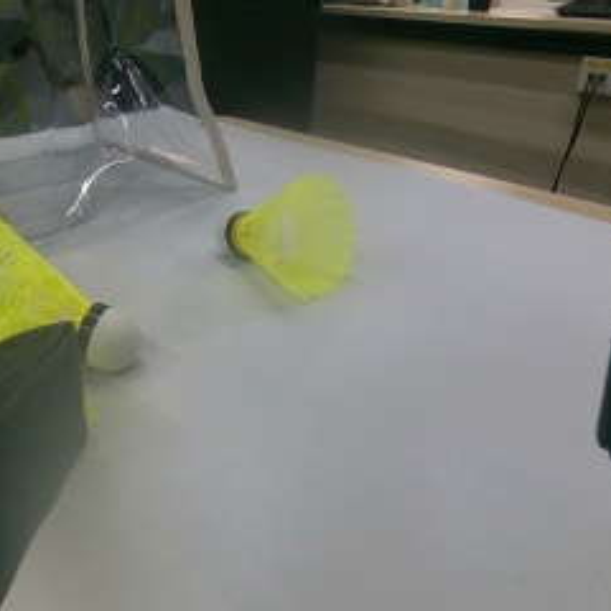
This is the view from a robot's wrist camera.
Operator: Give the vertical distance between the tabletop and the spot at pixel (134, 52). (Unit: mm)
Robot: 104
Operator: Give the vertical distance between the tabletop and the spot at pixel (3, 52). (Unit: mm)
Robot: 110
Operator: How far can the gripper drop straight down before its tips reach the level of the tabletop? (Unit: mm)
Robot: 85
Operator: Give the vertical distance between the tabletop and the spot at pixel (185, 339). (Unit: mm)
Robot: 0
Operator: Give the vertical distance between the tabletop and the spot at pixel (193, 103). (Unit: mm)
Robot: 70
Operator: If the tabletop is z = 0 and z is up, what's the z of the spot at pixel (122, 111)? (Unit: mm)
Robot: 66
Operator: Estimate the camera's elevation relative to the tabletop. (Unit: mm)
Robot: 147
